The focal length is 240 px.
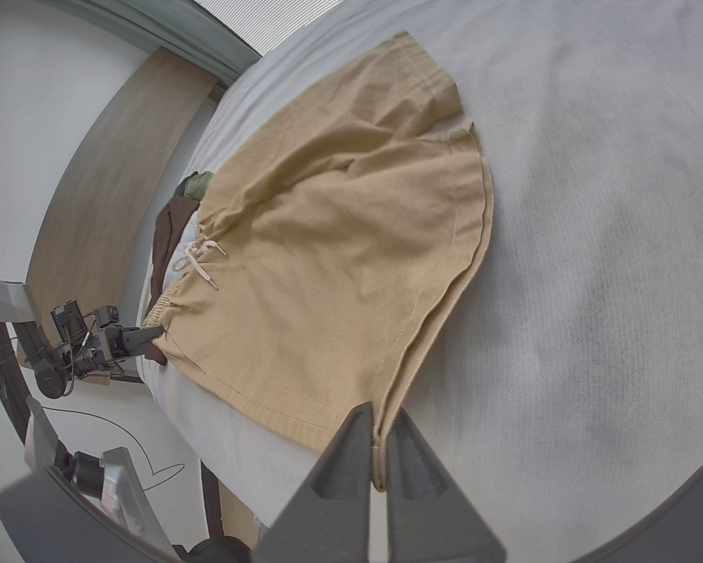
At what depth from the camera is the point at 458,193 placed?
140 mm

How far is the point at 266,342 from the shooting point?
22.3cm

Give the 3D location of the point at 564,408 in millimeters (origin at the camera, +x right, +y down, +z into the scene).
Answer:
(109, 67, 87)

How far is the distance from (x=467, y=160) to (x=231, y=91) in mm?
1330

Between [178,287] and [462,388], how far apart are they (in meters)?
0.410

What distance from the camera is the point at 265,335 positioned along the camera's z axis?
226 millimetres

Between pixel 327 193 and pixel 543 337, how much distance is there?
185 mm

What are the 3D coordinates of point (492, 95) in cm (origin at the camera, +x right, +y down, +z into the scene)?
(11.5, -15.8, 14.9)

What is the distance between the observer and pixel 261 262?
0.257 m

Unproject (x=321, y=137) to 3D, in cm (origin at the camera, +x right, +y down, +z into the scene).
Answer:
(-3.2, -14.2, 21.8)

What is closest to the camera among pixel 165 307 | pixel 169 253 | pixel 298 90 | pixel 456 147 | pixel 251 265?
pixel 456 147

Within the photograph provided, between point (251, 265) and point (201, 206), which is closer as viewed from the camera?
point (251, 265)

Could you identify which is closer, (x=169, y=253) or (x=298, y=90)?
(x=298, y=90)

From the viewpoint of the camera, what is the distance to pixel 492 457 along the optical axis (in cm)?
10.3

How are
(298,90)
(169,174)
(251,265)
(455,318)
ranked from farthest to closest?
(169,174) > (298,90) > (251,265) > (455,318)

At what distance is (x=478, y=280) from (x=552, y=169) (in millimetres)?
90

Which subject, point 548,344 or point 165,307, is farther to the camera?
point 165,307

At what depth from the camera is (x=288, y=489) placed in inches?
7.30

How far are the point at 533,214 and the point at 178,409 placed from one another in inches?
23.33

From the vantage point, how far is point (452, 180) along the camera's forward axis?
0.144 m

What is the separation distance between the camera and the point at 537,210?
0.117 m

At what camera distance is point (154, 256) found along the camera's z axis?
1.761 ft
